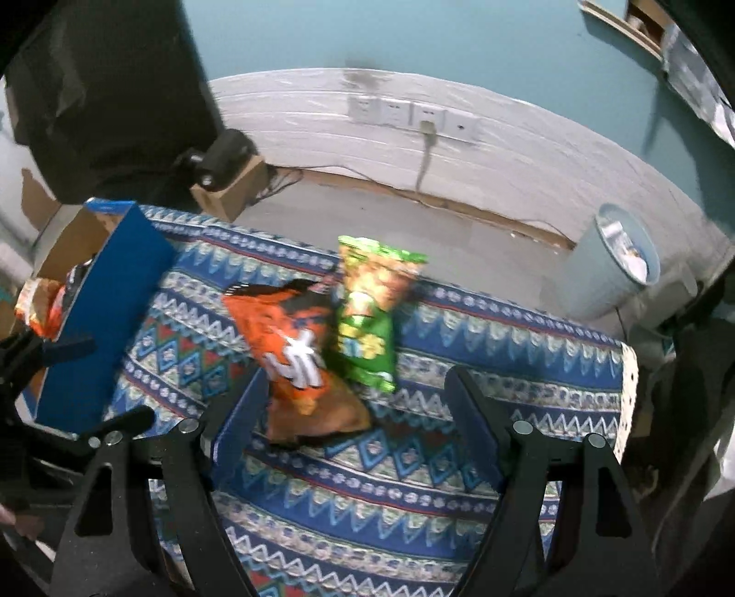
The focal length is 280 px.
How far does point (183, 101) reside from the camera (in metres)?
0.61

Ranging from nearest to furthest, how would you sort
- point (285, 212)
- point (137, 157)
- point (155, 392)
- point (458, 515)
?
point (458, 515), point (155, 392), point (137, 157), point (285, 212)

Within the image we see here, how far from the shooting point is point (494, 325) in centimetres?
26.3

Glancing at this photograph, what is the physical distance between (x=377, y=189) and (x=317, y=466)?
2.721 feet

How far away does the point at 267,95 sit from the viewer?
2.210 feet

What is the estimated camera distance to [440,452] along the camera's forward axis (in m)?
0.24

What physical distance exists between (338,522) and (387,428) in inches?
4.33

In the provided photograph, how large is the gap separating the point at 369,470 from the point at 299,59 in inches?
34.16

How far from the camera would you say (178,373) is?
0.27 meters

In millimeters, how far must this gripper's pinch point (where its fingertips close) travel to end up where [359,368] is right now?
121

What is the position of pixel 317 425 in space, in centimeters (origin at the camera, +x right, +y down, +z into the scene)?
(-3.0, 10.1, 20.6)

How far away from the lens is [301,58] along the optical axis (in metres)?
0.54

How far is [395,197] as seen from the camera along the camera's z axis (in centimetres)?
86.9

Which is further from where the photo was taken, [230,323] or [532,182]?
[532,182]

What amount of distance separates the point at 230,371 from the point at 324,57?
734mm

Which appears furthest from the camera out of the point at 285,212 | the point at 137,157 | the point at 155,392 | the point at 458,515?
the point at 285,212

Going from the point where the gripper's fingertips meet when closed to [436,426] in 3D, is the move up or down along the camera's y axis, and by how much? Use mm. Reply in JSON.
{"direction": "down", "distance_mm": 89}

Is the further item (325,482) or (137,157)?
(137,157)

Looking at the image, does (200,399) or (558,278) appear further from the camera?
(558,278)

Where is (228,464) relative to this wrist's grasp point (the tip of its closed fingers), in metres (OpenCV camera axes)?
(-0.040, 0.014, -0.060)

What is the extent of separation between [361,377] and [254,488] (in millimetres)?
163

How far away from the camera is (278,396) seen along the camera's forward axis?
0.697 ft

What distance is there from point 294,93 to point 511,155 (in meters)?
0.63

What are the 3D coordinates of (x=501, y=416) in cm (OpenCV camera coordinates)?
(4.7, 3.8, 7.6)

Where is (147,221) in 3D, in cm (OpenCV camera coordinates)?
(-27.3, -10.0, 28.8)

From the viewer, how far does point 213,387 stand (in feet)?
0.89

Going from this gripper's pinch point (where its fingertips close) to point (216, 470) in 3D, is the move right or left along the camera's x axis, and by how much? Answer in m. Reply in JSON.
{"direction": "left", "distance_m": 0.040}
